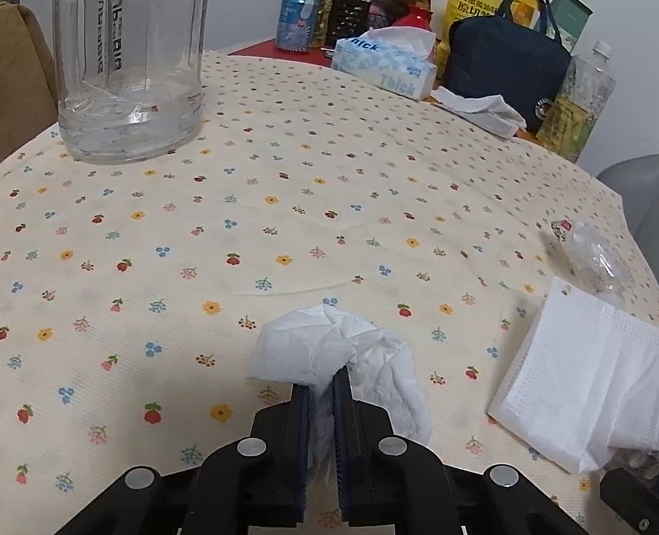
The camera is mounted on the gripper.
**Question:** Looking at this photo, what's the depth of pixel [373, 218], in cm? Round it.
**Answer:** Maybe 23 centimetres.

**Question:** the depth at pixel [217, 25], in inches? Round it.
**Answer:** About 32 inches.

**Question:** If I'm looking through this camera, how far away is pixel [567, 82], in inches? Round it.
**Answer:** I'd say 17 inches.

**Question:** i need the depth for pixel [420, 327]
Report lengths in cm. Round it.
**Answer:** The camera is 17 centimetres from pixel [420, 327].

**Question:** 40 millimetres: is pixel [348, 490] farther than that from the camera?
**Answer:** yes

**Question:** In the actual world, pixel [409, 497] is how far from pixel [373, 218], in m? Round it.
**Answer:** Straight line: 0.19 metres.

